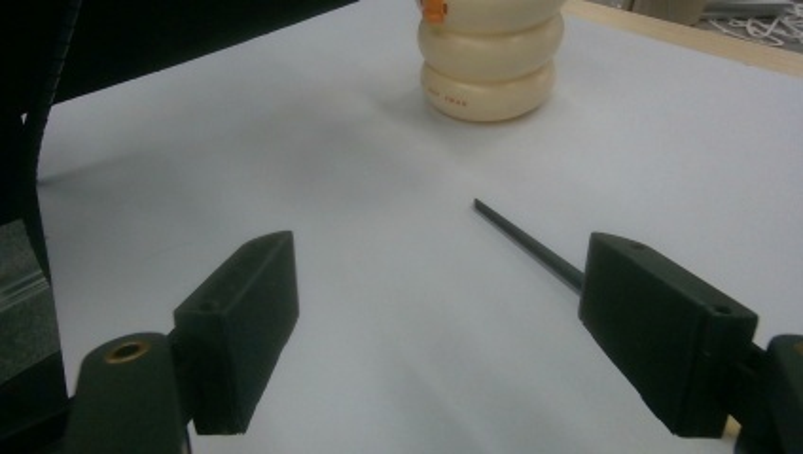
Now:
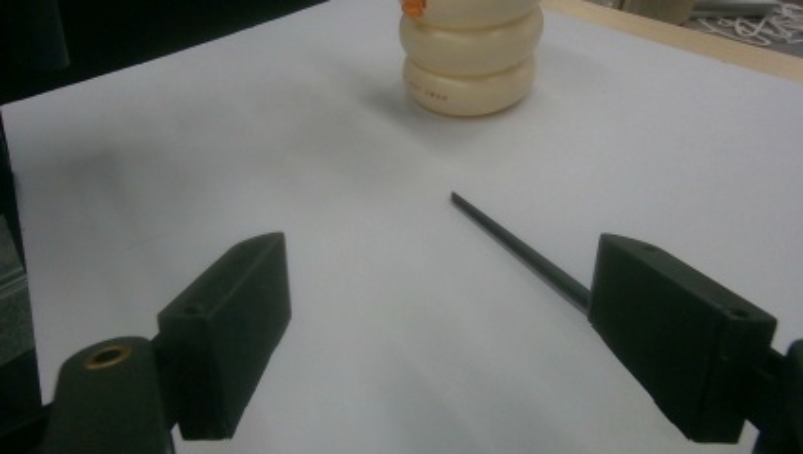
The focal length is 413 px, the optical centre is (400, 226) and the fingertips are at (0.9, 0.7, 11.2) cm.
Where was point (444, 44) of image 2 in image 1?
[463, 49]
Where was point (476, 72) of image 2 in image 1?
[495, 78]
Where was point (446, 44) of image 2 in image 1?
[465, 49]
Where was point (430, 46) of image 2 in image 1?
[449, 51]
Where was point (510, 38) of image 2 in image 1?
[530, 44]
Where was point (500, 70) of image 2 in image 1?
[520, 76]
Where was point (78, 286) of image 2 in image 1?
[101, 291]
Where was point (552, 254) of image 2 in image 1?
[570, 256]
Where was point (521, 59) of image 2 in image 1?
[541, 64]
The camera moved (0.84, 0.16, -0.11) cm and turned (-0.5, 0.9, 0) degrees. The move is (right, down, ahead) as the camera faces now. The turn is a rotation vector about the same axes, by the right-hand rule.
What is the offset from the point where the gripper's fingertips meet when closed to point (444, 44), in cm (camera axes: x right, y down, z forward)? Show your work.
In image 1: (463, 49)
Lens distortion: small
With the camera's turn undone = (463, 49) rotated by (0.5, -0.9, 0) degrees = (457, 45)
Disparity in x = 457 - 444 = 13 px
Pixels from centre = 457 - 400 = 57 px
Depth = (focal length * move right - pixels from centre * move ahead) / disparity = (413 * 0.84 - 57 * (-0.11)) / 13 = (346.92 - (-6.27)) / 13 = 353.19 / 13 = 27.2 cm
Right of the camera = (x - centre x) * depth / focal length = (444 - 400) * 27.2 / 413 = 2.9 cm
Down from the camera = (y - centre y) * depth / focal length = (44 - 226) * 27.2 / 413 = -12.0 cm
Offset = (right, down, depth) - fingertips = (2.9, -12.0, 27.2) - (0.9, 0.7, 11.2) = (2.0, -12.7, 16.0) cm
Would the fingertips close on that exact spot? no
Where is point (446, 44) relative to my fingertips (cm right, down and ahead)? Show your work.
In image 1: (465, 49)
Lens distortion: small
With the camera's turn undone = (465, 49) rotated by (0.5, -0.9, 0) degrees = (459, 45)
Disparity in x = 459 - 446 = 13 px
Pixels from centre = 459 - 400 = 59 px
Depth = (focal length * move right - pixels from centre * move ahead) / disparity = (413 * 0.84 - 59 * (-0.11)) / 13 = (346.92 - (-6.49)) / 13 = 353.41 / 13 = 27.2 cm
Right of the camera = (x - centre x) * depth / focal length = (446 - 400) * 27.2 / 413 = 3.0 cm
Down from the camera = (y - centre y) * depth / focal length = (44 - 226) * 27.2 / 413 = -12.0 cm
Offset = (right, down, depth) - fingertips = (3.0, -12.0, 27.2) - (0.9, 0.7, 11.2) = (2.1, -12.7, 16.0) cm
Would the fingertips close on that exact spot? no
